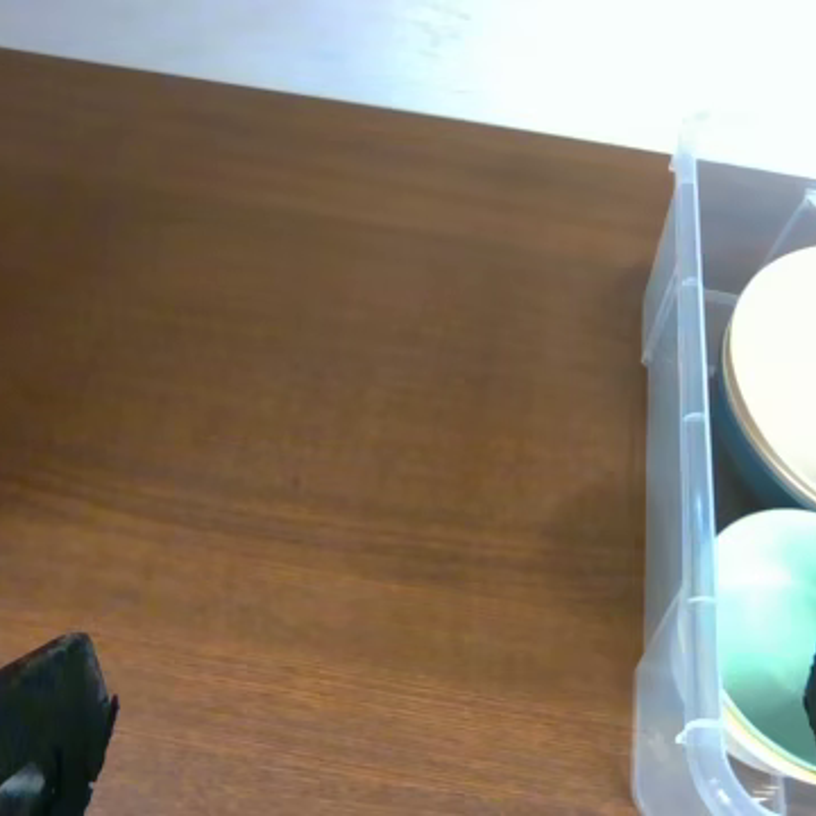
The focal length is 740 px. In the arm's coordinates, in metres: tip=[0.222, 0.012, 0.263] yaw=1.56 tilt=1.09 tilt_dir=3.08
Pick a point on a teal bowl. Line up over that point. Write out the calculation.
Teal bowl: pixel (805, 624)
Going straight down, the gripper lands: below the picture
Error right in the picture ≈ 0.201 m
Error up in the picture ≈ 0.105 m
Picture right, in the arm's axes = (cos(yaw), sin(yaw)) = (cos(1.56), sin(1.56)) = (0.011, 1.000)
Picture up, in the arm's axes = (-sin(yaw), cos(yaw)) = (-1.000, 0.011)
Move = error right · picture right + error up · picture up = 0.201 · (0.011, 1.000) + 0.105 · (-1.000, 0.011) = (-0.103, 0.202) m
Target = tip + move = (0.222, 0.012) + (-0.103, 0.202) = (0.119, 0.214) m
Length of the move = √((-0.103)² + 0.202²) = 0.227 m
Lined up to begin with (within 0.02 m)? 0.227 ≥ 0.02, so no
